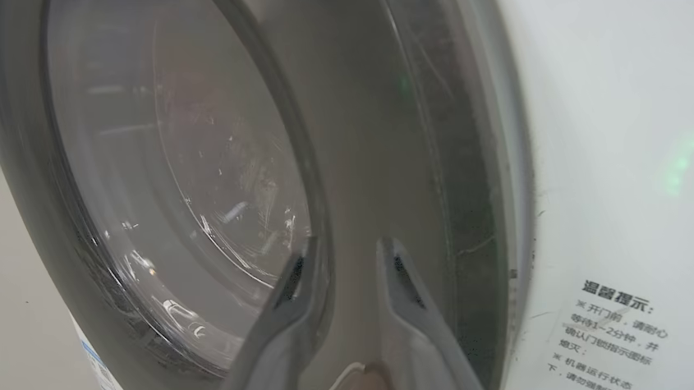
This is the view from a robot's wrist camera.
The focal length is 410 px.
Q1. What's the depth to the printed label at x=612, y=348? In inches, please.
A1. 5.7 in

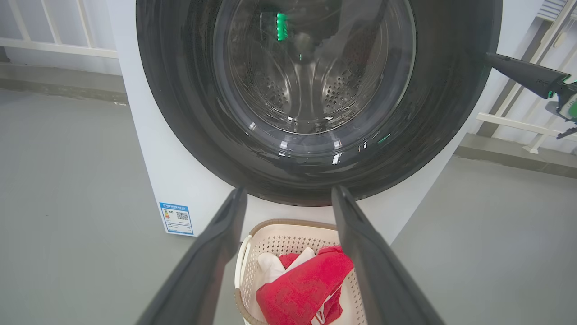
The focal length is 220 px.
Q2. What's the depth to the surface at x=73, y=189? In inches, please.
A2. 26.1 in

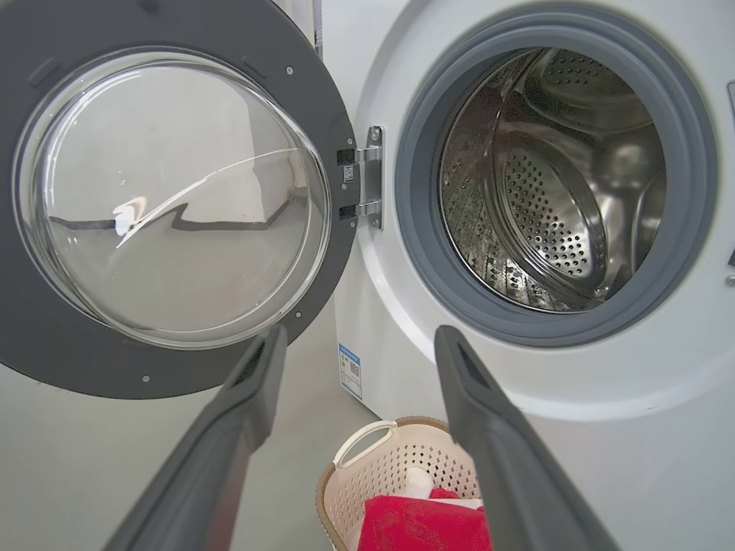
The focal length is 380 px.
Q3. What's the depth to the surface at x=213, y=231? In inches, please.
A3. 16.7 in

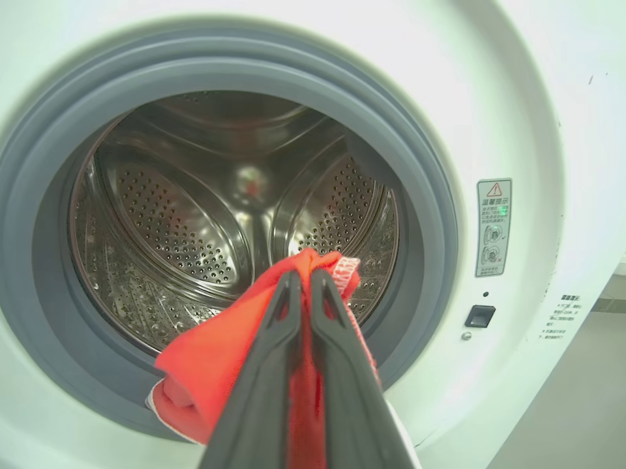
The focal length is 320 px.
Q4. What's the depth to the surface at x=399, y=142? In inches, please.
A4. 7.5 in

